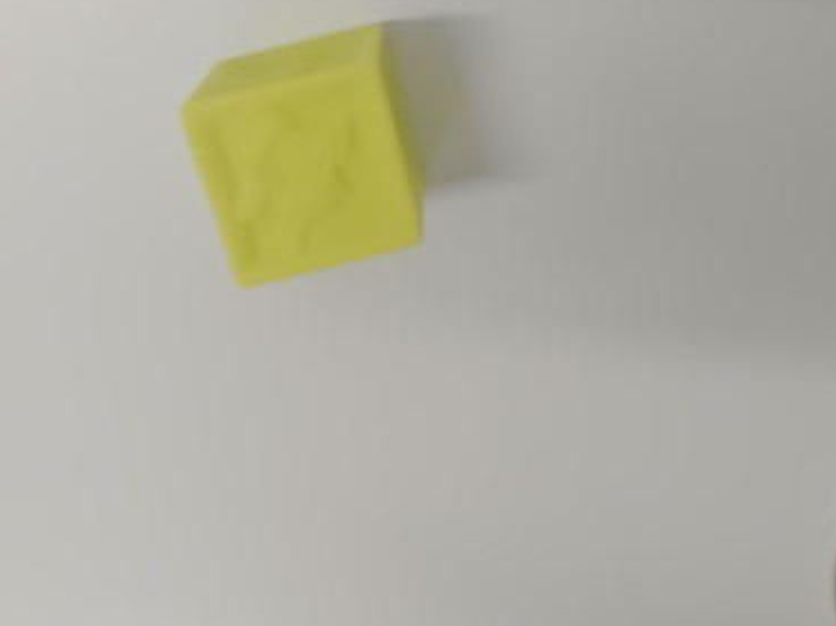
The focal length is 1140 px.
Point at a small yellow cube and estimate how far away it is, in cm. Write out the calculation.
Pixel: (296, 127)
Endpoints: (203, 182), (406, 131)
Apparent span = √((406 - 203)² + (182 - 131)²) = 209 px
Real span ≈ 5.6 cm
Depth = focal length · real span / apparent span = 1140 · 5.6 / 209 = 30.5 cm
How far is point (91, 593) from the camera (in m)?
0.41
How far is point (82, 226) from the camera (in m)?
0.37
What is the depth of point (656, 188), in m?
0.36
